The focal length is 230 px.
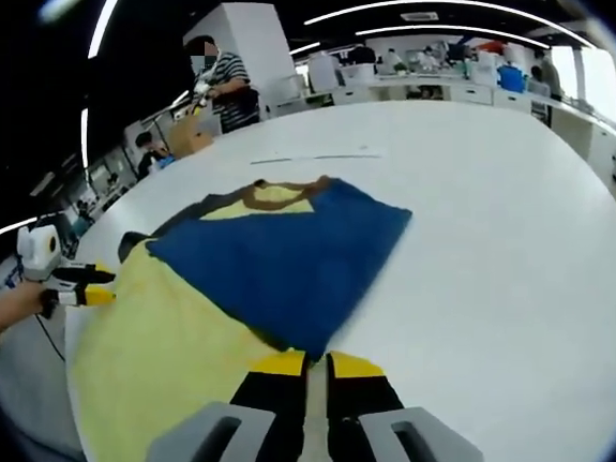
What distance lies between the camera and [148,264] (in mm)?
239

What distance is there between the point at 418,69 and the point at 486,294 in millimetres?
5322

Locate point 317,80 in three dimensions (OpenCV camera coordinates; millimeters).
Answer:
(91, -1618, 2056)

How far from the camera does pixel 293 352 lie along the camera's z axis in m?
0.096

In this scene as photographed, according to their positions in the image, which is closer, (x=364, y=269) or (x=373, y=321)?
(x=373, y=321)

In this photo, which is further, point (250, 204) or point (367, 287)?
point (250, 204)

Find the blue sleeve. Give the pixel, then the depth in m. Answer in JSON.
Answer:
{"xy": [281, 259], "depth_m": 0.179}

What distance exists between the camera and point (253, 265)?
18.3cm

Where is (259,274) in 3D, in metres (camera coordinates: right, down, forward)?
(-0.038, 0.034, 0.172)

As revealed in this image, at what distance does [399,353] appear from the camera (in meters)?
0.103

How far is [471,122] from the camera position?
0.376 m

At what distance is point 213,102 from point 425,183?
60.28 inches

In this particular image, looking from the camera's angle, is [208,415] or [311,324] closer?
[208,415]

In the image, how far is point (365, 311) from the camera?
133 mm

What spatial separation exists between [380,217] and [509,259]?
0.116 meters

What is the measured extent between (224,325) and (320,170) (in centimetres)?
25.3

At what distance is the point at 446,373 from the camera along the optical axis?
0.268ft

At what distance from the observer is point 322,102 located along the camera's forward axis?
252.5 cm
